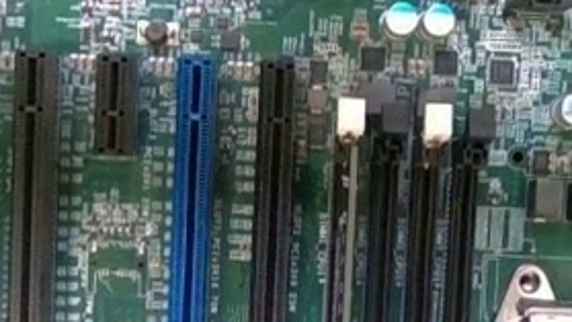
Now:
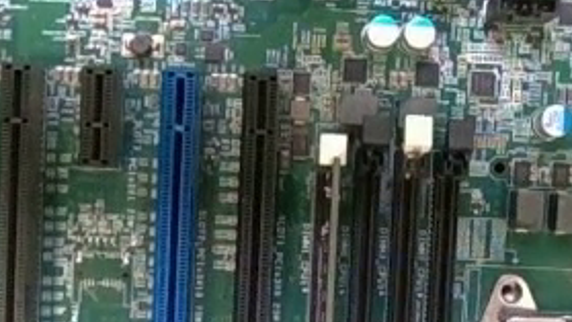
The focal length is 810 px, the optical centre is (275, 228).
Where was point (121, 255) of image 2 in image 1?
[137, 245]
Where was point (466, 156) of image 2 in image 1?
[485, 145]
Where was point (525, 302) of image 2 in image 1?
[543, 292]
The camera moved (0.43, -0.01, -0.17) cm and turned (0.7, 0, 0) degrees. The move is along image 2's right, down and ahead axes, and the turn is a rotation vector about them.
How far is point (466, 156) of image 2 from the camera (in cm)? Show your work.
Same point in image 1: (485, 145)
Lens distortion: small
With the camera's turn undone = (485, 145) rotated by (-0.7, 0, 0) degrees = (485, 155)
Parallax in x = 485 − 466 = 19 px
Pixels from centre = 485 − 275 = 210 px
Depth = (focal length × move right − pixels from centre × move ahead) / parallax = (810 × 0.43 − 210 × (-0.17)) / 19 = (348.3 − (-35.7)) / 19 = 384 / 19 = 20.2 cm
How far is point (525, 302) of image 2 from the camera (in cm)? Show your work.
Same point in image 1: (543, 292)
Lens distortion: small
With the camera's turn undone = (543, 292) rotated by (-0.7, 0, 0) degrees = (543, 302)
Parallax in x = 543 − 525 = 18 px
Pixels from centre = 543 − 275 = 268 px
Depth = (focal length × move right − pixels from centre × move ahead) / parallax = (810 × 0.43 − 268 × (-0.17)) / 18 = (348.3 − (-45.56)) / 18 = 393.86 / 18 = 21.9 cm
